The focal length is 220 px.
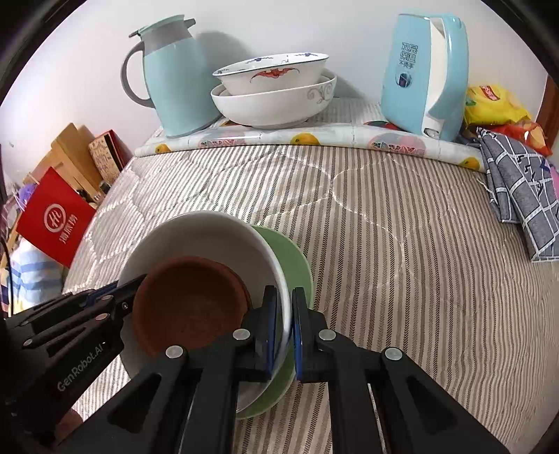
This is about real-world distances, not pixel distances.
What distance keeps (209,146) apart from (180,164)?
5.3cm

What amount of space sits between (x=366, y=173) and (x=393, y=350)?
0.704 feet

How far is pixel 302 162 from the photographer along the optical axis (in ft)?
0.844

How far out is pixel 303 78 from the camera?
0.739ft

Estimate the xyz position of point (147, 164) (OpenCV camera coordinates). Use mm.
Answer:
(-248, -134, 321)

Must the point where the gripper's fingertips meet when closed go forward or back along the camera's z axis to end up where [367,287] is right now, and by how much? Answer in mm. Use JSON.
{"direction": "forward", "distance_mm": 39}

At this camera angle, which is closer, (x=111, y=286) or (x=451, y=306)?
(x=111, y=286)

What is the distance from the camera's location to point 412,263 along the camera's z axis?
0.172m

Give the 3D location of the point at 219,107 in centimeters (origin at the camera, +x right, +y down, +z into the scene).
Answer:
(-9.1, -18.6, 25.8)

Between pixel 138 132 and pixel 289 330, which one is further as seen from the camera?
pixel 138 132

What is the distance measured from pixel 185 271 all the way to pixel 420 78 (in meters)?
0.343

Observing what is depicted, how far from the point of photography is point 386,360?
0.061m

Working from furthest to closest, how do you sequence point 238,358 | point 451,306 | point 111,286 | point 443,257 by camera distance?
point 443,257 > point 451,306 > point 111,286 > point 238,358

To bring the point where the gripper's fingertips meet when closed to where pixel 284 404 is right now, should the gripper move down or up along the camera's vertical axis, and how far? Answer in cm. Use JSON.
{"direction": "down", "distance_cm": 8.9}

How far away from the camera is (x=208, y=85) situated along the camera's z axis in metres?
0.301

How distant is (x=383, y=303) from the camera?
0.159 metres

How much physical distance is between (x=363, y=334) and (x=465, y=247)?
14.7cm

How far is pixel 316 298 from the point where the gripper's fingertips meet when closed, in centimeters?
5.1

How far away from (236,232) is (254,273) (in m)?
0.027

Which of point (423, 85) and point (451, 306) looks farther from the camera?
point (423, 85)

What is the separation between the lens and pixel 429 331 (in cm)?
13.8

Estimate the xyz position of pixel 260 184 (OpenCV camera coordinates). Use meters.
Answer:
(-0.027, -0.062, 0.245)

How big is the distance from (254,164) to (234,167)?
0.091 ft

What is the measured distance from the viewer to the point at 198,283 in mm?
125

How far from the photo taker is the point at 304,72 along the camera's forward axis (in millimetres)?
217

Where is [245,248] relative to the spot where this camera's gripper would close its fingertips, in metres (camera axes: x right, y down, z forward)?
(-0.024, -0.030, -0.001)

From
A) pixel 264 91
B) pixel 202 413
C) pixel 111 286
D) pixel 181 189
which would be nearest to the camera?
pixel 202 413
